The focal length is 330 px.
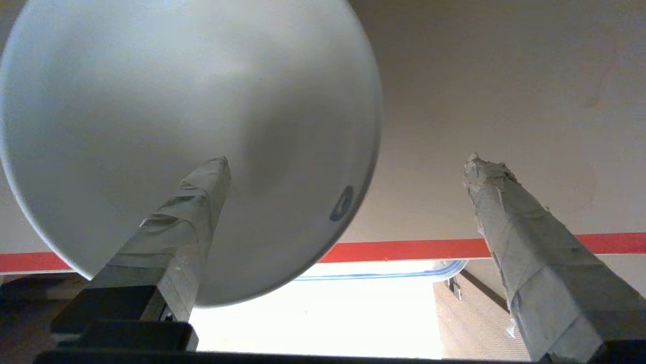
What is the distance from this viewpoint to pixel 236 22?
0.128 m

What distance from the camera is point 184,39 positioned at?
131 mm

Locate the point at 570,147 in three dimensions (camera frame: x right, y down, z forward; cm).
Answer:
(11.8, -1.7, 15.5)

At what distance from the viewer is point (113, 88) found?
0.124m

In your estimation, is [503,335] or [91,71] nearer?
[91,71]

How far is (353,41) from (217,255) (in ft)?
0.291

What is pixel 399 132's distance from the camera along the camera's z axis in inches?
6.22

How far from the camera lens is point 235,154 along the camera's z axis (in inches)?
5.73

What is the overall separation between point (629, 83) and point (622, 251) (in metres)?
0.080

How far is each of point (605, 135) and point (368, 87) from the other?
132mm

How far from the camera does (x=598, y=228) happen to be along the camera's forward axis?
0.510ft

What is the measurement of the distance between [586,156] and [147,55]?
20.1 centimetres

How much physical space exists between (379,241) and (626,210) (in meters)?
0.119

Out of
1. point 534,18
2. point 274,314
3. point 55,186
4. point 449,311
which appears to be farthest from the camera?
point 274,314

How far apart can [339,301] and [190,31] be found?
0.616 meters

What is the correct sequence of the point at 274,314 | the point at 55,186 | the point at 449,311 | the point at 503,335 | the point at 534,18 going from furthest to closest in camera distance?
the point at 274,314, the point at 449,311, the point at 503,335, the point at 534,18, the point at 55,186

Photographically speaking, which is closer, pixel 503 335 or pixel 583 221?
pixel 583 221

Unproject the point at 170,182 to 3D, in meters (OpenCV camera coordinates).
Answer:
(-0.064, 0.000, 0.136)

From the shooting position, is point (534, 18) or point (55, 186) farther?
point (534, 18)

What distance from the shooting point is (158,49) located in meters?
0.129

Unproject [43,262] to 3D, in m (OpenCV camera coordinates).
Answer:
(-0.139, 0.039, 0.160)

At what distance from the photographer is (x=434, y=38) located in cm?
15.6

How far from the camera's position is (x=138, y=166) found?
0.424 ft
